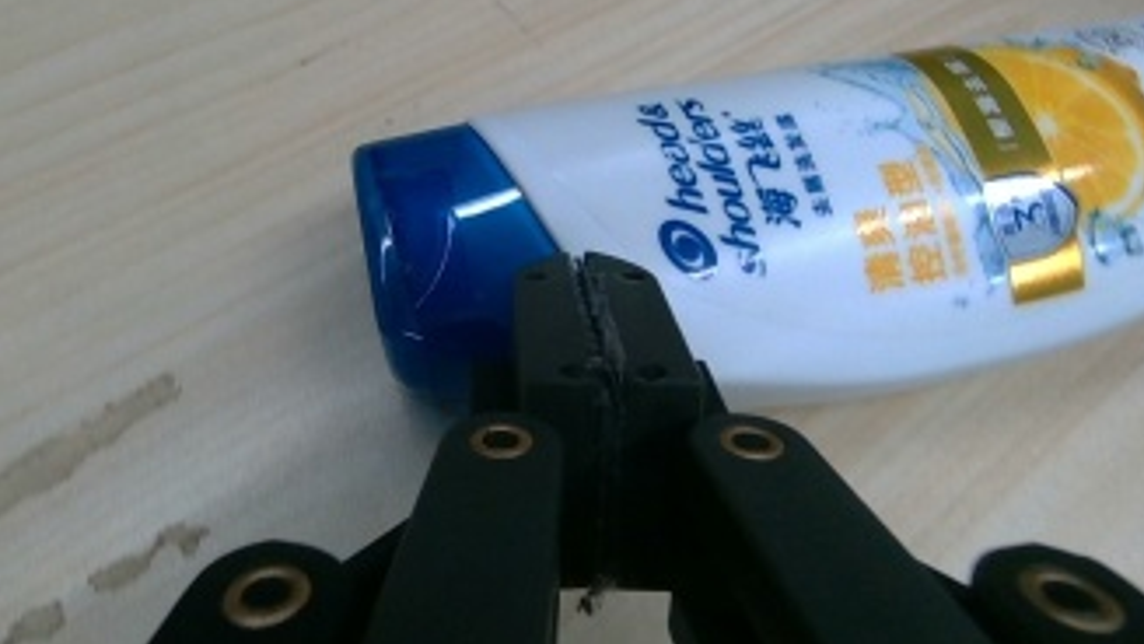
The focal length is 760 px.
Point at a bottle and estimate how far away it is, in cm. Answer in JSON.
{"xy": [900, 218], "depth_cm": 12.4}
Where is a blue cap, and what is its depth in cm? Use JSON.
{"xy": [453, 225], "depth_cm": 11.9}
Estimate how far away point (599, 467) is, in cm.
7.8
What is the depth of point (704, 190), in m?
0.124
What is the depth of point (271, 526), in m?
0.126
